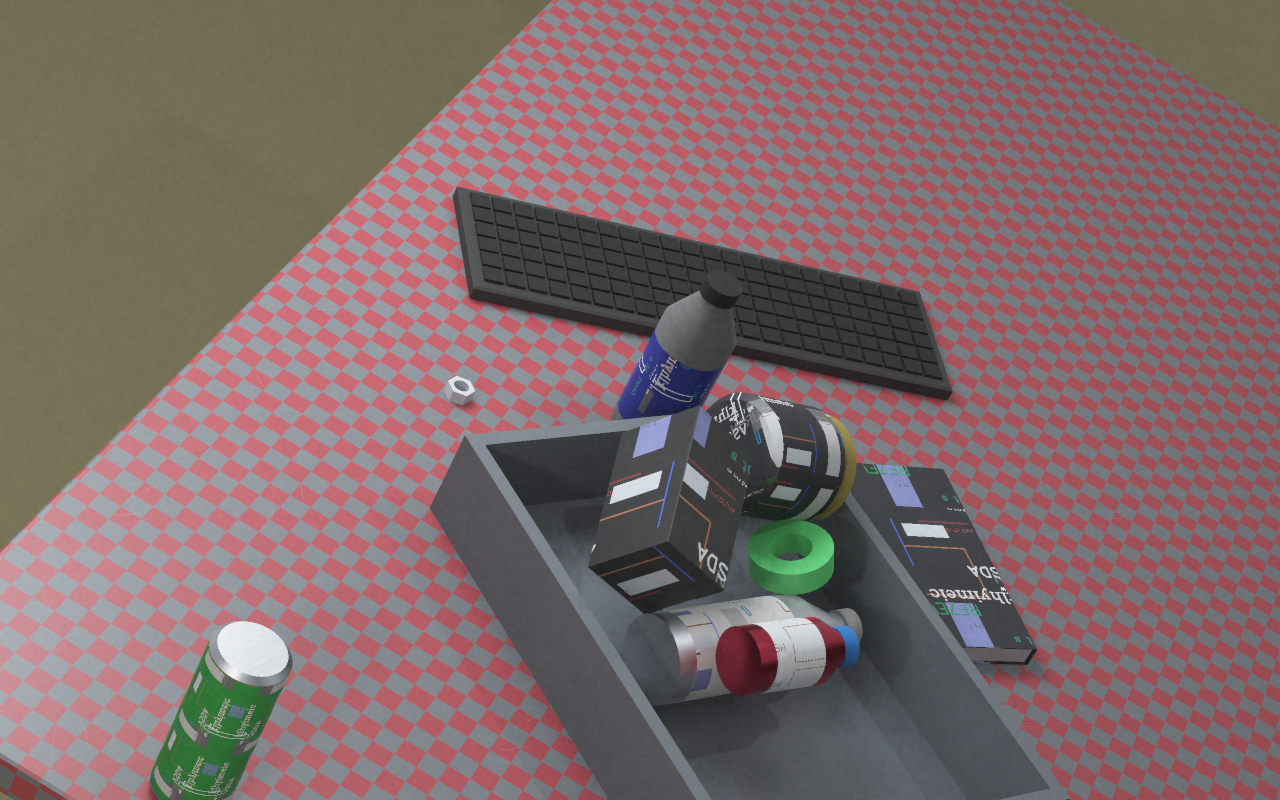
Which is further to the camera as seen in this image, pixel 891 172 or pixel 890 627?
pixel 891 172

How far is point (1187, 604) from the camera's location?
2.506 m

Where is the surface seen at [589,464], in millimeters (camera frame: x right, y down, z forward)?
(-38, 48, 2267)

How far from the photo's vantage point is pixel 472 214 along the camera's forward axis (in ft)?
8.181

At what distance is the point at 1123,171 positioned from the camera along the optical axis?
9.848ft

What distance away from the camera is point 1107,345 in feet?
9.031

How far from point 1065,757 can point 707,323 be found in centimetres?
42.4

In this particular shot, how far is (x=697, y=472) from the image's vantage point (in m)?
2.122

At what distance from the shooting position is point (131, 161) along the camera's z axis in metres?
3.926

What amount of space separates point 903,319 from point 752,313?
0.513 ft

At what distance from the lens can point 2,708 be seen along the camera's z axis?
1.924 metres

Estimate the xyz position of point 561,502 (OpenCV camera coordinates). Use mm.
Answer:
(-59, 77, 2284)

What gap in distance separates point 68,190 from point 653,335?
5.498 feet

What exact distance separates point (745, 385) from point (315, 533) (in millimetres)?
471

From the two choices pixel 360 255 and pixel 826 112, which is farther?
pixel 826 112

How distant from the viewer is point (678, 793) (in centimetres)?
201.2

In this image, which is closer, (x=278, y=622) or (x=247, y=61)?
(x=278, y=622)
